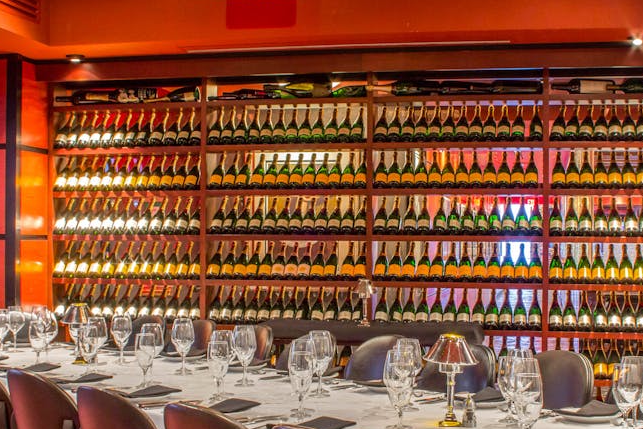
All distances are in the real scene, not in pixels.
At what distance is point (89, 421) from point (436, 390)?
1.67m

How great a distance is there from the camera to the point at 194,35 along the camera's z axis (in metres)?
5.79

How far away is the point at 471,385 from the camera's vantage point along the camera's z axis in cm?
397

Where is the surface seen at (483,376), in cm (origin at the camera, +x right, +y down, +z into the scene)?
(74, 74, 399)

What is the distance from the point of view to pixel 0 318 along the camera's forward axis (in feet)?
14.5

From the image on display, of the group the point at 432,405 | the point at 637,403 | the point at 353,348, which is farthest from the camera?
the point at 353,348

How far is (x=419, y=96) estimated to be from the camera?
6.12 m

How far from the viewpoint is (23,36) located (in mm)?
5910

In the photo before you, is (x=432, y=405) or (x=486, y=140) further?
(x=486, y=140)

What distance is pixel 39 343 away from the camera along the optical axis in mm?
4210

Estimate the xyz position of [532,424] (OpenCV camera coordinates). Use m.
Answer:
(0.59, 0.59, 2.44)

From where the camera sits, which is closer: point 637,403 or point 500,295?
point 637,403

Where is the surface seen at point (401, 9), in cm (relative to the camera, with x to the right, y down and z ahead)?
(50, -128, 555)

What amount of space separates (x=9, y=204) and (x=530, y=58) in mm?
3773

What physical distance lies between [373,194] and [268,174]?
0.80 metres

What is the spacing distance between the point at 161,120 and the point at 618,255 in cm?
353

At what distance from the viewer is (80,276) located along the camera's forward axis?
266 inches

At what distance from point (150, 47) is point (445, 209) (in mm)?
2299

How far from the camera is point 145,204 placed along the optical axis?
6795 millimetres

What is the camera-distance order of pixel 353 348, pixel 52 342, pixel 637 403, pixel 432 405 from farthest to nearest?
pixel 353 348 → pixel 52 342 → pixel 432 405 → pixel 637 403

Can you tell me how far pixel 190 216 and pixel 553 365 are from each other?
3.56m

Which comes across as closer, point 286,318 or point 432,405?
point 432,405

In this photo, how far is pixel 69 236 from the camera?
6844mm
